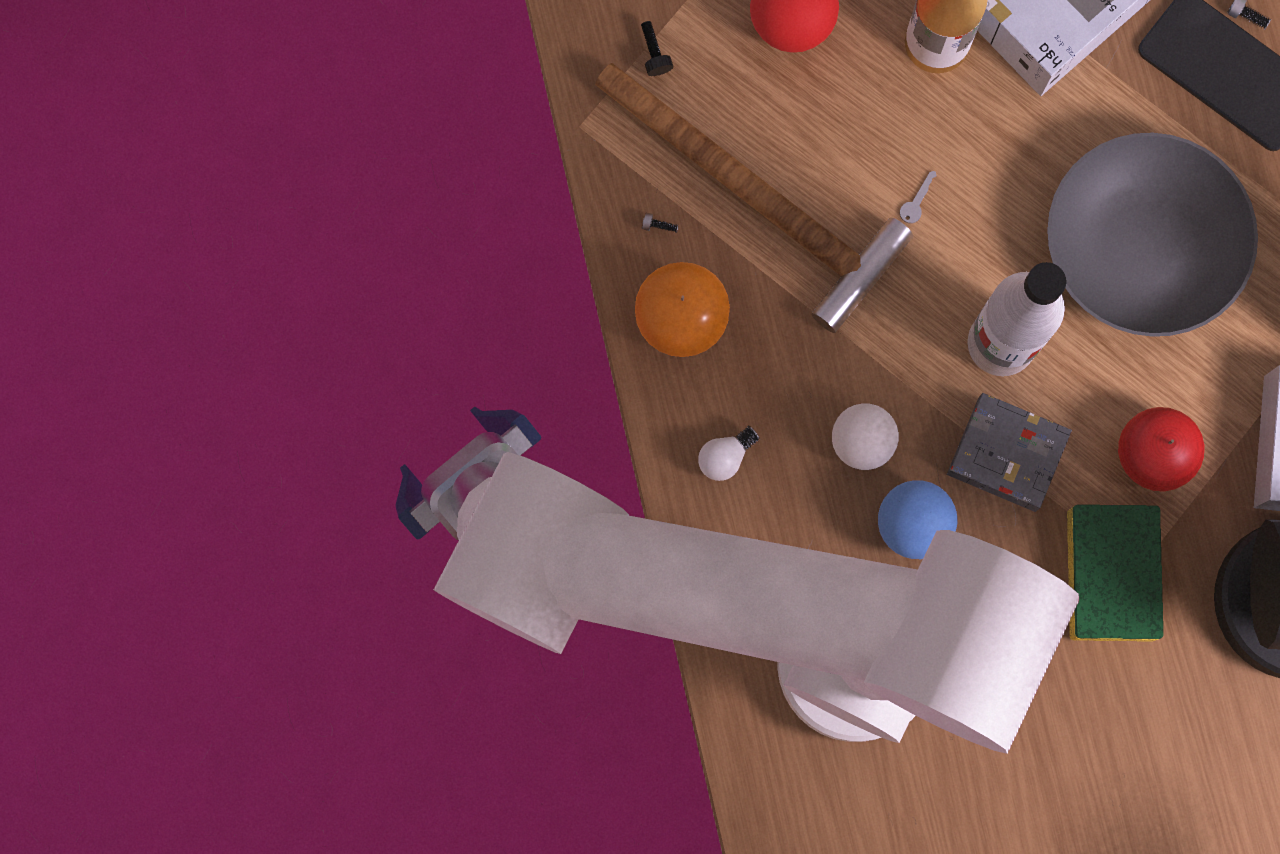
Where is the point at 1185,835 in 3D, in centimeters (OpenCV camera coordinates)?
(45.8, 34.3, 188.5)

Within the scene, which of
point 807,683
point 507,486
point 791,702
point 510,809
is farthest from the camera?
point 510,809

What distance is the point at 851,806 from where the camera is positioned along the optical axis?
1.89 m

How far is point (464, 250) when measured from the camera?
9.208 feet

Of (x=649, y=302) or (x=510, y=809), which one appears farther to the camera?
(x=510, y=809)

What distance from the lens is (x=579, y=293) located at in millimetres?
2796

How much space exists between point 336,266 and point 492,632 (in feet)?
1.64

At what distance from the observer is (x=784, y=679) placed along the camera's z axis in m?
1.88

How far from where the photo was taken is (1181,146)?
1.95m

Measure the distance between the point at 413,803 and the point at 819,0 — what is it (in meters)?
1.19

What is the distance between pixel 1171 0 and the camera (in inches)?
79.06

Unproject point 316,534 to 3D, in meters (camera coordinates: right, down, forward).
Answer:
(-0.396, 0.132, 2.748)

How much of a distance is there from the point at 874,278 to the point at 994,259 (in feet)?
0.37

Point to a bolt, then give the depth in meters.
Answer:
(658, 224), 1.967 meters

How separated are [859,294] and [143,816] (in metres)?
1.23

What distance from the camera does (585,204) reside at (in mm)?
1981

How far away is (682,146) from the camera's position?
196.8 centimetres

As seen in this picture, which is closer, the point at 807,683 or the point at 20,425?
the point at 807,683
